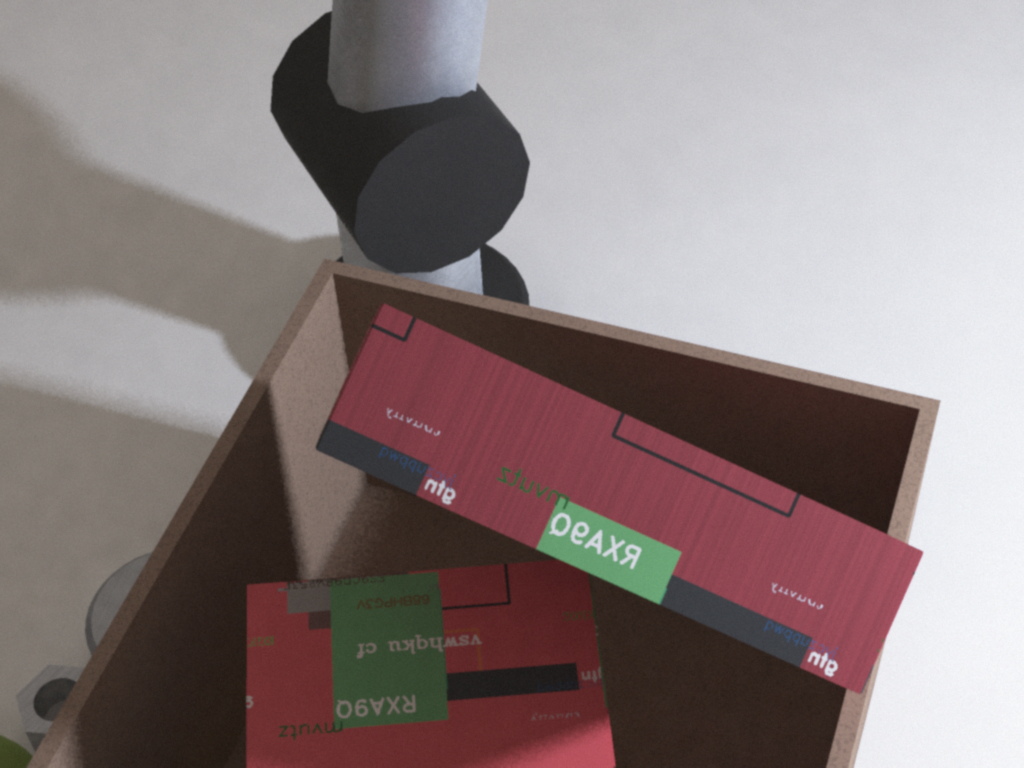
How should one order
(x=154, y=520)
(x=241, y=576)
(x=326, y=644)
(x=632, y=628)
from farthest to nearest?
(x=154, y=520)
(x=632, y=628)
(x=241, y=576)
(x=326, y=644)

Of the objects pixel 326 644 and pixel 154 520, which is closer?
pixel 326 644

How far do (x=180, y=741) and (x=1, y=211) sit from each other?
469mm

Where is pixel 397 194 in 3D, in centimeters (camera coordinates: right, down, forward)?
(-5.7, -9.4, 87.3)

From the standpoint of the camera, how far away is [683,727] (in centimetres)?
86.7

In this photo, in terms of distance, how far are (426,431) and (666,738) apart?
0.32 metres

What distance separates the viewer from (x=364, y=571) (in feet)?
3.07

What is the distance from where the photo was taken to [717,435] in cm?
84.0

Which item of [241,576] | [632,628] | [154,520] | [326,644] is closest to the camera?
[326,644]

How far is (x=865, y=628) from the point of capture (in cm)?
61.7

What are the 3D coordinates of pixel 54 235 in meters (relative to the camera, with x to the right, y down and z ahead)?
(-0.292, -0.095, 1.119)

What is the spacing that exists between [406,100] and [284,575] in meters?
0.24

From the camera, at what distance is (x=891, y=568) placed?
0.62 metres

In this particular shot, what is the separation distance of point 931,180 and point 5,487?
60.0 centimetres

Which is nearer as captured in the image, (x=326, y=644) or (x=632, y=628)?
(x=326, y=644)

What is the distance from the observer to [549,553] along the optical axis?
1.987ft

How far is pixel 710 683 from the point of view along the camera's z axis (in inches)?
34.76

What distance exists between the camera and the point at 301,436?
0.86 m

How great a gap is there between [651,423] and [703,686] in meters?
0.14

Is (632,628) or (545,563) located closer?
(545,563)

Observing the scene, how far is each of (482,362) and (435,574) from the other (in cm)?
16.1

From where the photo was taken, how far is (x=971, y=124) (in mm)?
1154

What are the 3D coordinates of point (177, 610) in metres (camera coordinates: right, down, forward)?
(-0.146, 0.099, 0.763)
